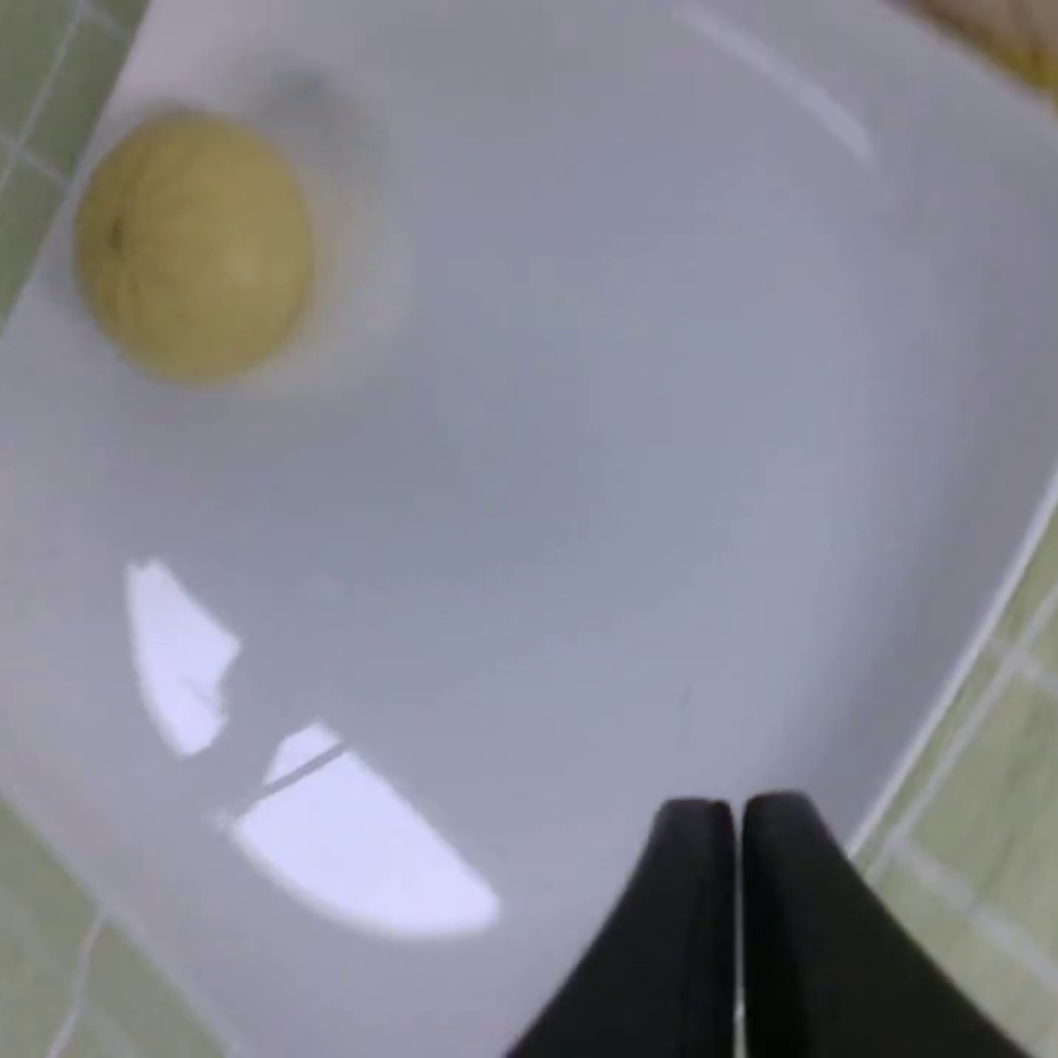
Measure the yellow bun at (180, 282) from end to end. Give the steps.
True size ≈ 5.8 cm
Opposite edges: (146, 367), (245, 127)
Apparent size = √((245 - 146)² + (367 - 127)²) = 260 px
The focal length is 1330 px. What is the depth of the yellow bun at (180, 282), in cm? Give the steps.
Distance from the camera = focal length · true size / apparent size = 1330 · 5.8 / 260 = 29.7 cm
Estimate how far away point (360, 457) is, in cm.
30.7
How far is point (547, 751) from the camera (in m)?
0.284
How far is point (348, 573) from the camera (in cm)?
30.7
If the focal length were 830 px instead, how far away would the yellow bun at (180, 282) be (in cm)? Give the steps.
Distance from the camera = focal length · true size / apparent size = 830 · 5.8 / 260 = 18.5 cm
